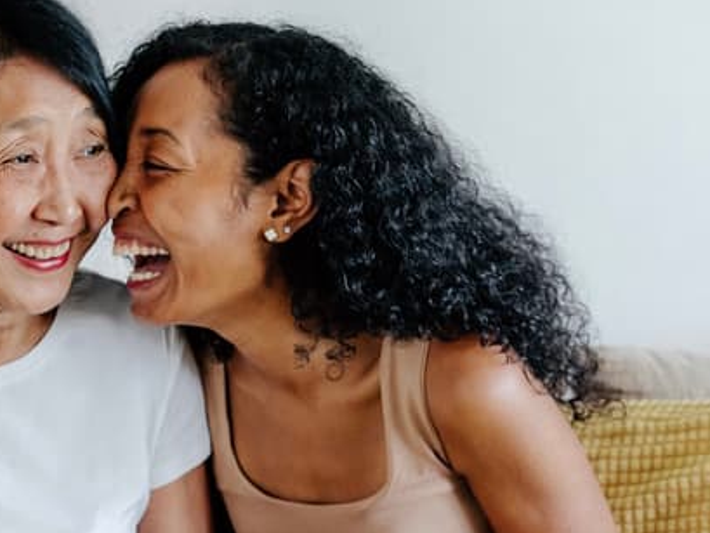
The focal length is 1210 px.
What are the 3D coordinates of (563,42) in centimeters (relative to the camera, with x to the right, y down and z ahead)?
(32, -35, 197)

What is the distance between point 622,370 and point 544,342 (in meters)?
0.43

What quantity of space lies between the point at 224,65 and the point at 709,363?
3.12 feet

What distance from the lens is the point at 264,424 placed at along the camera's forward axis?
1490 mm

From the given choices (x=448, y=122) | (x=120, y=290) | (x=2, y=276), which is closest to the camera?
(x=2, y=276)

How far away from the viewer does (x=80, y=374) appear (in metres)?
1.40

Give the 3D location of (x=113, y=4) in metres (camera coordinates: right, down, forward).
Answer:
(-0.38, -0.41, 1.88)

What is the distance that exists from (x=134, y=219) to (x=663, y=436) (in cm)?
79

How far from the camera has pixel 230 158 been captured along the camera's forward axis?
4.34ft

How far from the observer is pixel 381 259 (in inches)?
54.1

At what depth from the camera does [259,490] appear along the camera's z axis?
1477 mm

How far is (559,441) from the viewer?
1378 millimetres

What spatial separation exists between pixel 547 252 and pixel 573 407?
205 mm

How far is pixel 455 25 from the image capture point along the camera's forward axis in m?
1.95

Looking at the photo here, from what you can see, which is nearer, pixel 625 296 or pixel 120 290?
pixel 120 290

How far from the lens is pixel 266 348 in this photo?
1439 mm

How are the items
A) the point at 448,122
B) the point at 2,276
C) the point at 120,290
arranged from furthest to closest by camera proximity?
the point at 448,122 → the point at 120,290 → the point at 2,276

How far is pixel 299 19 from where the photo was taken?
1.91m

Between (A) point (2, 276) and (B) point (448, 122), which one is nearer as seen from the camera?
(A) point (2, 276)

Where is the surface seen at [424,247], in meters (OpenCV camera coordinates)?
(0.08, -0.02, 1.38)

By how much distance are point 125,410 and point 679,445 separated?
74 cm

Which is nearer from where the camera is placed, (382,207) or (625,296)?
(382,207)

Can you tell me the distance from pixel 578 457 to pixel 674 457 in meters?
0.31
